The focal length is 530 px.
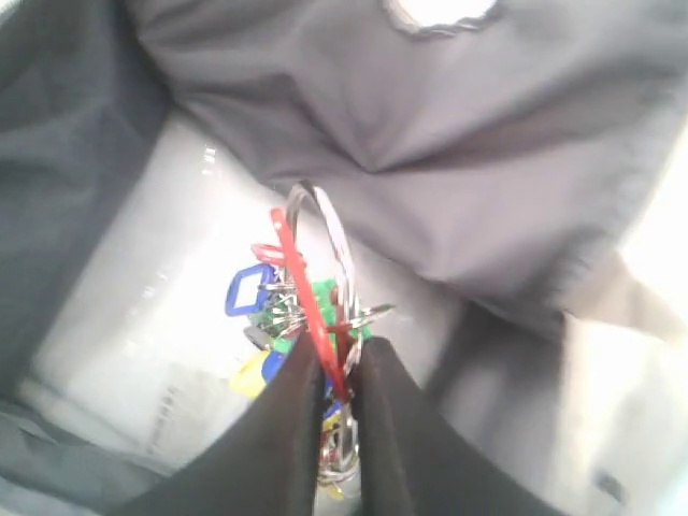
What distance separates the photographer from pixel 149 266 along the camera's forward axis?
314 mm

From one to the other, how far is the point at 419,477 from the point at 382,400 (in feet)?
0.074

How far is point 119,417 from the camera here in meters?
0.286

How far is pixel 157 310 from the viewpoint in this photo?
1.006 ft

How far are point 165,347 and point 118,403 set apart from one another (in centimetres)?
3.6

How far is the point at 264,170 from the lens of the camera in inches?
12.80

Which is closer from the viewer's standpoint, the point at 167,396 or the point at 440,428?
the point at 440,428

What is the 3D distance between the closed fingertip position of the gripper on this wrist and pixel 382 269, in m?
0.220

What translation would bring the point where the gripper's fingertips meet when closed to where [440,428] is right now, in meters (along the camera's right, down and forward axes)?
(0.016, -0.002, -0.039)

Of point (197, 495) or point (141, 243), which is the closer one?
point (197, 495)

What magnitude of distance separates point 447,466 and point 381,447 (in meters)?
0.019

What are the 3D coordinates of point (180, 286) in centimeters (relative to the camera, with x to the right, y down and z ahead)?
(-9.6, 3.0, 31.3)

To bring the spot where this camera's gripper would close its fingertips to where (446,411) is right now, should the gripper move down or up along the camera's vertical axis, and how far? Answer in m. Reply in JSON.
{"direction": "down", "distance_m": 0.059}

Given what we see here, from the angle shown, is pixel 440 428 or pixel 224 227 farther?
pixel 224 227

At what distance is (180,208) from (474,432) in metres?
0.209

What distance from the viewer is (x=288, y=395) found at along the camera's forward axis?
0.291 ft

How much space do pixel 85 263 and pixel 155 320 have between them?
0.051m

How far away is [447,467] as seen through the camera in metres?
0.071

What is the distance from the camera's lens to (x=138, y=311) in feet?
1.000

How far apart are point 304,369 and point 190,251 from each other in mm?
238

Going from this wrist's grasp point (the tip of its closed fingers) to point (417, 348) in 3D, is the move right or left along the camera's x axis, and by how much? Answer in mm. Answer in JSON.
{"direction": "right", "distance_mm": 47}

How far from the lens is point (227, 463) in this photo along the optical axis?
69 millimetres

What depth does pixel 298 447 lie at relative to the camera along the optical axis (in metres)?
0.075

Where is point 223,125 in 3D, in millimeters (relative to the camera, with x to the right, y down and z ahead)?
(-73, -67, 323)

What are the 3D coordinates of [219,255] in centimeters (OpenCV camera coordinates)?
(-7.4, 1.2, 32.2)
